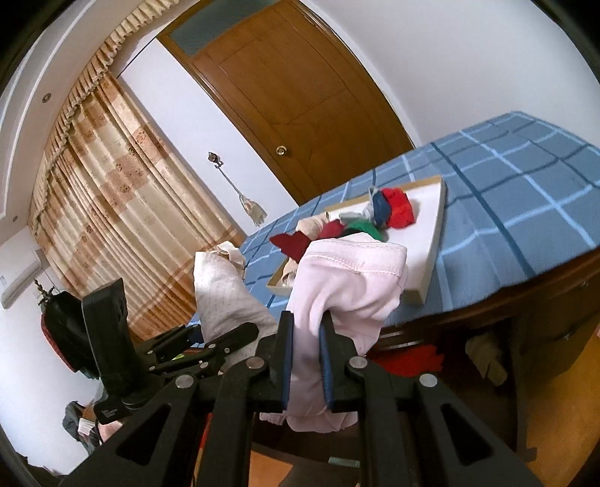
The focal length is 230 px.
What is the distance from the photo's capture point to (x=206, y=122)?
1.218 metres

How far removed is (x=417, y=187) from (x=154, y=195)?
1.593 meters

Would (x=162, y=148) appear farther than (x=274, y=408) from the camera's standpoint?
Yes

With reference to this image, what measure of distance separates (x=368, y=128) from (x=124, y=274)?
225.6 centimetres

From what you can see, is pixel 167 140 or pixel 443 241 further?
pixel 167 140

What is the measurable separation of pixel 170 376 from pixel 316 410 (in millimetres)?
113

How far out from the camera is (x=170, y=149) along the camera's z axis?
122.9cm

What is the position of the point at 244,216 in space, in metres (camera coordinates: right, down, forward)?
(-0.406, -0.291, 1.557)

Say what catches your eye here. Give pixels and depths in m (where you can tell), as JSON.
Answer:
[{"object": "red garment", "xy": [408, 359], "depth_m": 0.296}, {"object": "open drawer", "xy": [532, 359]}]

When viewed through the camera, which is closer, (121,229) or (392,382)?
(392,382)

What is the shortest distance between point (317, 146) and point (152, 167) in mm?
1099

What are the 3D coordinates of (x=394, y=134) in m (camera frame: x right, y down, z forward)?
(0.611, -0.818, 1.281)

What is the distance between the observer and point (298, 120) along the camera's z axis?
1.246 meters

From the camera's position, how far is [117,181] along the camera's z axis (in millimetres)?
1235

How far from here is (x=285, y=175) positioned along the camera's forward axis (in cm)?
142.4

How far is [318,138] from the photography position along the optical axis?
4.297 feet

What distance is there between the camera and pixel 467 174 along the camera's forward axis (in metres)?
0.330

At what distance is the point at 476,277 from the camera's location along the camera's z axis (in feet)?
0.640
